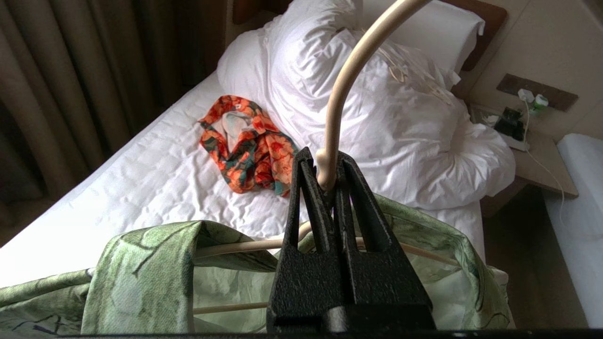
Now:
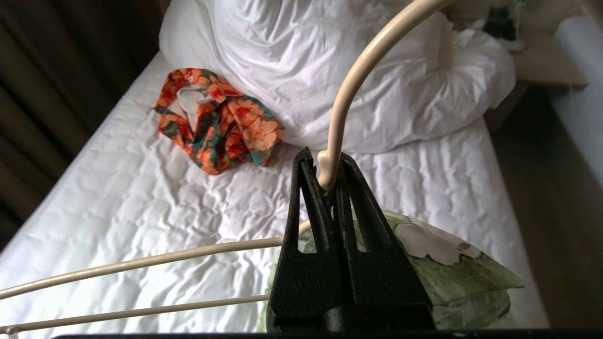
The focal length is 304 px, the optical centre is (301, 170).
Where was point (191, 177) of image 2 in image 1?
[217, 190]
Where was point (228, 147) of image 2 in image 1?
[257, 172]
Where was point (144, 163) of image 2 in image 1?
[181, 167]
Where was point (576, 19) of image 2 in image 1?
[579, 136]
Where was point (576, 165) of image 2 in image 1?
[558, 266]
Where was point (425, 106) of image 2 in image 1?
[431, 181]
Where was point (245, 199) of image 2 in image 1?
[260, 221]
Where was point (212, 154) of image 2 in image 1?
[242, 175]
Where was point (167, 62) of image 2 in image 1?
[220, 86]
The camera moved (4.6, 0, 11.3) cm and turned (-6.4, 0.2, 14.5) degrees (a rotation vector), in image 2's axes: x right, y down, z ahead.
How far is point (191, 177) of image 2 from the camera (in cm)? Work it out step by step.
In image 1: (217, 190)
Lens distortion: small
Without the rotation = (217, 190) rotated by (6.4, -0.2, -14.5) degrees = (220, 177)
Shift in x = 220 - 191 = 29 px
Pixels from centre = 220 - 301 = -81 px
Depth = (focal length * move right - pixels from centre * move ahead) / shift = (304 * 4.6 - (-81) * 11.3) / 29 = (1398.4 - (-915.3)) / 29 = 2313.7 / 29 = 79.8 cm
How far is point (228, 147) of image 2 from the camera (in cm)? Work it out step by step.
In image 1: (257, 172)
Lens distortion: small
Without the rotation = (257, 172) rotated by (6.4, -0.2, -14.5) degrees = (253, 149)
Shift in x = 253 - 228 = 25 px
Pixels from centre = 253 - 301 = -48 px
Depth = (focal length * move right - pixels from centre * move ahead) / shift = (304 * 4.6 - (-48) * 11.3) / 25 = (1398.4 - (-542.4)) / 25 = 1940.8 / 25 = 77.6 cm
